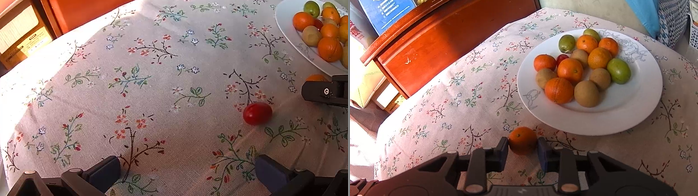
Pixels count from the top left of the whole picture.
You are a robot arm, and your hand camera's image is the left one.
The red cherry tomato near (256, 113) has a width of 19 mm.
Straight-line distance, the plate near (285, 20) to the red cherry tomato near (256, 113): 169 mm.
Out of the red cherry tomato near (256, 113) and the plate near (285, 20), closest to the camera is the red cherry tomato.
